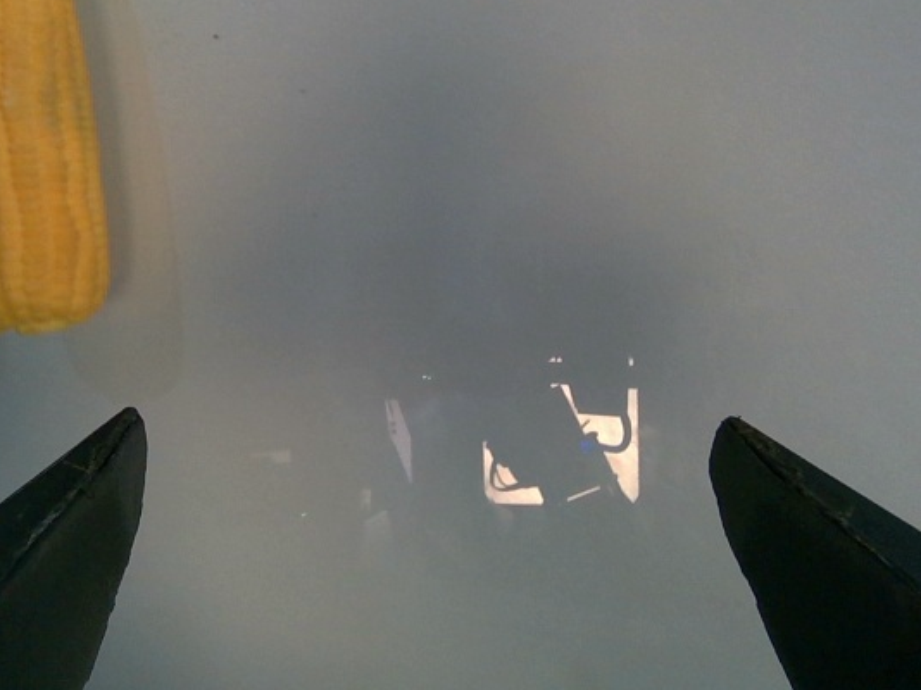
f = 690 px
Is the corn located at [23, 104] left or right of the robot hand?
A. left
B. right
A

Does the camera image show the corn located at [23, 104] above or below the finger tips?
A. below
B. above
B

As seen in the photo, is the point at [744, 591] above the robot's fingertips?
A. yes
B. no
B

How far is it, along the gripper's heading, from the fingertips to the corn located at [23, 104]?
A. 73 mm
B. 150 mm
B

